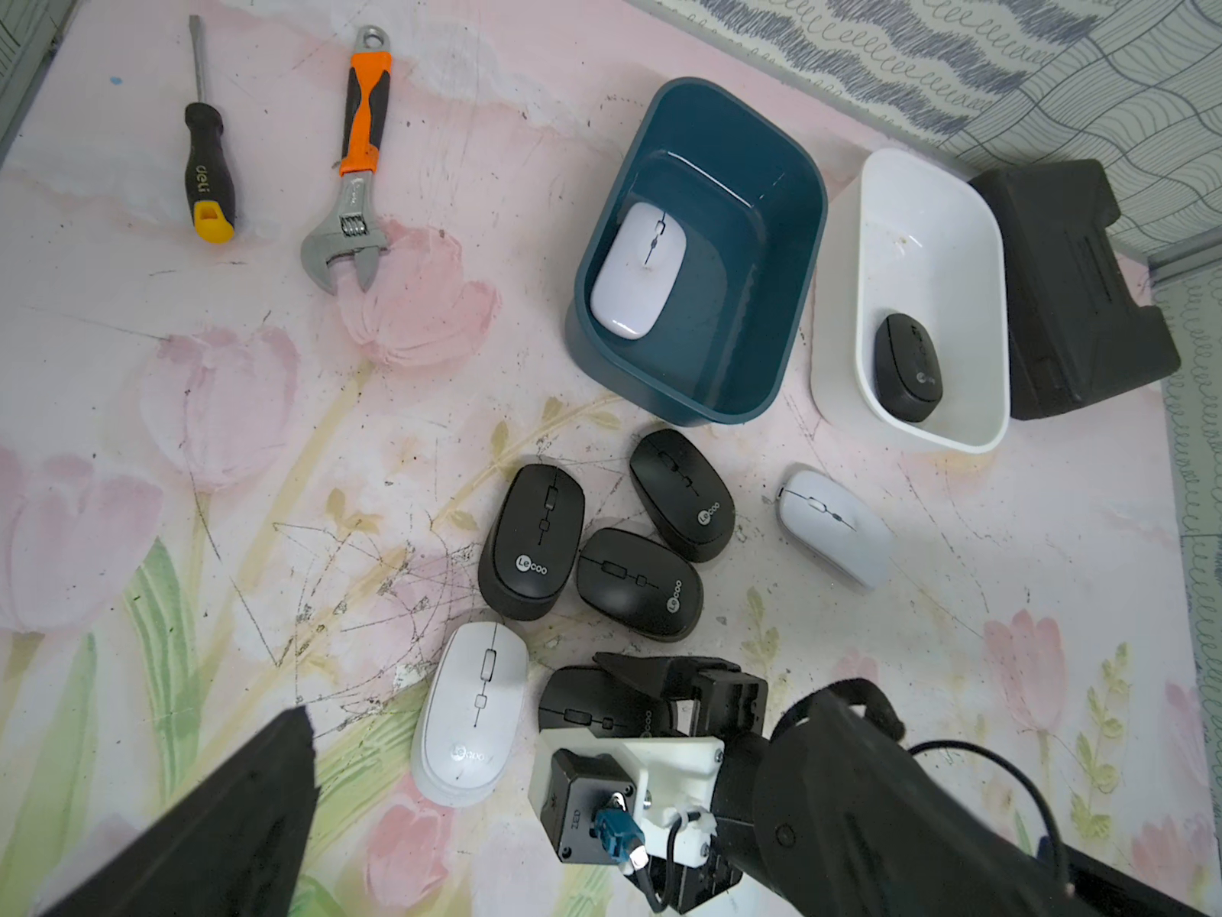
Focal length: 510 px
If you measured the glossy white mouse near 826,517 with a tape, what would you get along its longest side?
a. 52 millimeters
b. 109 millimeters
c. 25 millimeters
d. 12 millimeters
Answer: b
Tell me the width of the glossy white mouse near 826,517 in the real world.
a. 33 millimeters
b. 56 millimeters
Answer: b
